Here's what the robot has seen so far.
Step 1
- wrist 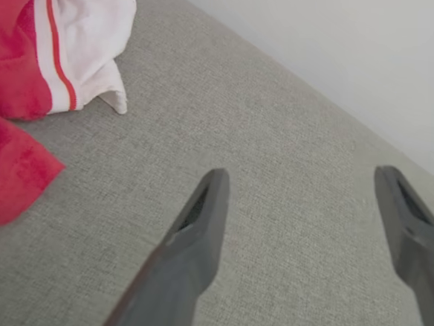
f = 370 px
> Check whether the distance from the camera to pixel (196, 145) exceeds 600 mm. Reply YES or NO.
NO.
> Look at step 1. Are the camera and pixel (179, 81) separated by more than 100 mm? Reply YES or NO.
YES.
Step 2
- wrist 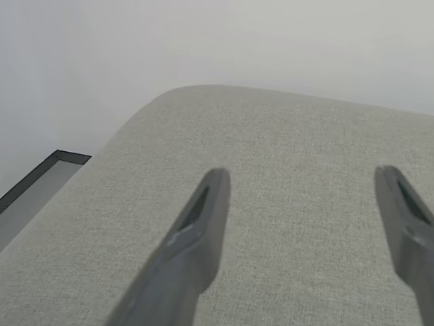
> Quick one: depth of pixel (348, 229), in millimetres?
297 mm.
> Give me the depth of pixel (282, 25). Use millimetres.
588 mm.
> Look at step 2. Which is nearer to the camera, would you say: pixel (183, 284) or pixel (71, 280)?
Pixel (183, 284).
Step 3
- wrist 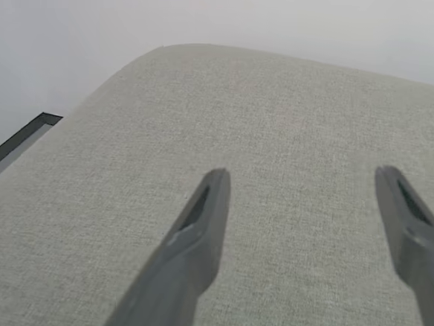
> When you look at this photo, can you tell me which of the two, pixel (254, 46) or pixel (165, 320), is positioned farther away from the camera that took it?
Pixel (254, 46).
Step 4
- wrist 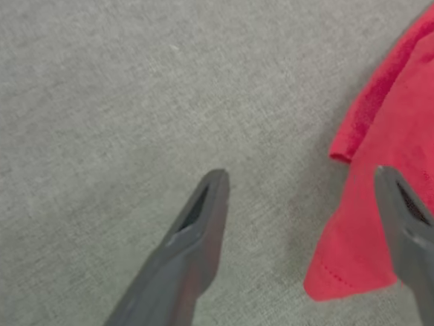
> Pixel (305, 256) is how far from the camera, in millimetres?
180 mm.
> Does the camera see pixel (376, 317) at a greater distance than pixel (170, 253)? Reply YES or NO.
YES.
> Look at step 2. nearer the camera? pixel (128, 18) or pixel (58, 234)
Pixel (58, 234).
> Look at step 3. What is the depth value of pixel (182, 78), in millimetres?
410 mm.
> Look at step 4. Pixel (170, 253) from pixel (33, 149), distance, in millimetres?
142 mm.
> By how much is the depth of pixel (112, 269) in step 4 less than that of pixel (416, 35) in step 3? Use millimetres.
314 mm.
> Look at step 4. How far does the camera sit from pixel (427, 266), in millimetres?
67 mm.
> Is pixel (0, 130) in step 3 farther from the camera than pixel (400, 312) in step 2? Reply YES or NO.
YES.
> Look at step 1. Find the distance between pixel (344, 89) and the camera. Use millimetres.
596 mm.
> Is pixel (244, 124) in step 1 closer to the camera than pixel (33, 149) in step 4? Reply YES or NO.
NO.
